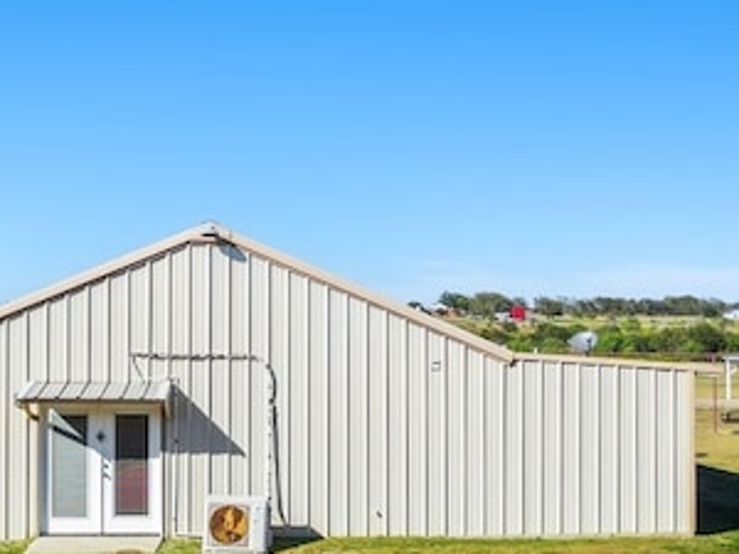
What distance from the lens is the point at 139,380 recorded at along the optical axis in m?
16.8

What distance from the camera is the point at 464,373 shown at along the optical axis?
17350 mm

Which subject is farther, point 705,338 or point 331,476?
point 705,338

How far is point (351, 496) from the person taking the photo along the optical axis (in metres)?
17.0

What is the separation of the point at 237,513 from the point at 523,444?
15.4 feet

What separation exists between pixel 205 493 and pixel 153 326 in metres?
2.74

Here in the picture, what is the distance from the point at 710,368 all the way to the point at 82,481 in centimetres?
1023

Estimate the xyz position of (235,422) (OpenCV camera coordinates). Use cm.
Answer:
(-211, 228, 1694)

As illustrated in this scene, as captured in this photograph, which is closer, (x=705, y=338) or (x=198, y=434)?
(x=198, y=434)

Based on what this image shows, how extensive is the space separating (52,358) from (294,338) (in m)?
3.79

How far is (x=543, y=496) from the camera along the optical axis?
56.7 feet

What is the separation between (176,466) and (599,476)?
21.7 ft

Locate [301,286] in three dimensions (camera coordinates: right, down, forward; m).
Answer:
(-1.08, 0.17, 17.23)

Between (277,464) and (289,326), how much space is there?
216 centimetres

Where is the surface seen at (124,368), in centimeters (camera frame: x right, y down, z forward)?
(-384, 144, 1678)

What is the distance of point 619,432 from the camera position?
57.7 feet

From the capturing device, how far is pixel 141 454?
55.2ft

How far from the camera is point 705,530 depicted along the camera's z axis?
17.9 meters

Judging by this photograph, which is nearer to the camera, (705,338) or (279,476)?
(279,476)

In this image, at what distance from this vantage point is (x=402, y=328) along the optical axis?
17.4m

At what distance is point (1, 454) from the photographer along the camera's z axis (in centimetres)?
1632
